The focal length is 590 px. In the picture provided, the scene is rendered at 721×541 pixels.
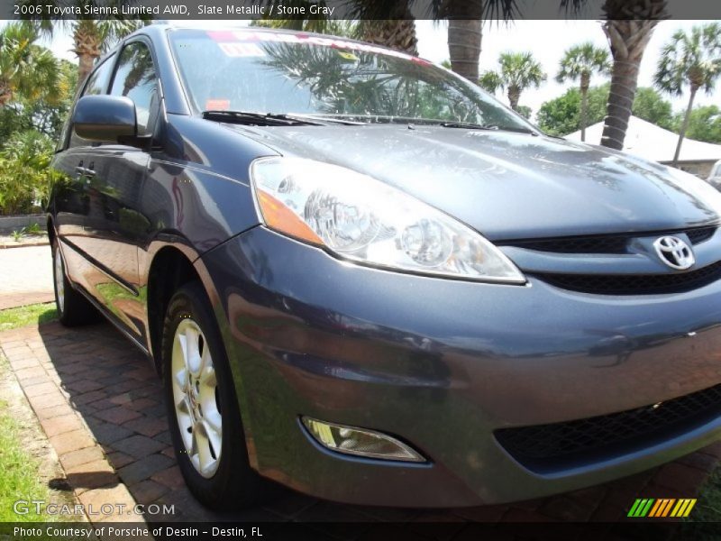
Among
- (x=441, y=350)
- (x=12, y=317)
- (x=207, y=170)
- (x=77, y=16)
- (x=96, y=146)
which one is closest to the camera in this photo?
(x=441, y=350)

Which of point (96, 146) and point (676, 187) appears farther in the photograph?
point (96, 146)

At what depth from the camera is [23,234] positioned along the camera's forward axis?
10.5 meters

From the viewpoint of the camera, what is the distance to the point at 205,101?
224 centimetres

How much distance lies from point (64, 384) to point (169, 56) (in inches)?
73.1

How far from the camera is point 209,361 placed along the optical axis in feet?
5.97

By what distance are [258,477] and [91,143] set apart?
2.29 metres

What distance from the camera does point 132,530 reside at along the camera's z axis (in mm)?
1901

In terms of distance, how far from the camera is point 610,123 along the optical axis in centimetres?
781

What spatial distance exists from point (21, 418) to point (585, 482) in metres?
2.50

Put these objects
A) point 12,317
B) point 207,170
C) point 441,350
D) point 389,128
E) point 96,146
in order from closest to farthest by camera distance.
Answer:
point 441,350, point 207,170, point 389,128, point 96,146, point 12,317

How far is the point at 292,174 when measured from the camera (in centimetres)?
166

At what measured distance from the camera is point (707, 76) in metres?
36.3

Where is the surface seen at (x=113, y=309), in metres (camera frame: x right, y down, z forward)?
(-1.21, 0.19, 2.88)

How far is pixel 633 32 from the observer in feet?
24.4

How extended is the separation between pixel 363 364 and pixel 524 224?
0.59 metres

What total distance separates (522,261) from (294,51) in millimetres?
1740

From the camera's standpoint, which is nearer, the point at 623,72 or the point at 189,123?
the point at 189,123

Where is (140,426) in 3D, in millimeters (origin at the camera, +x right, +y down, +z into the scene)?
(-991, 703, 2646)

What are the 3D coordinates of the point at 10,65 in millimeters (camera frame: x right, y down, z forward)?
(-10126, -5929, 17016)

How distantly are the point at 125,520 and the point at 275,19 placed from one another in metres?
9.92

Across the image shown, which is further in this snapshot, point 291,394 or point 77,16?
point 77,16

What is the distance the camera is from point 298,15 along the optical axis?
10.1 meters
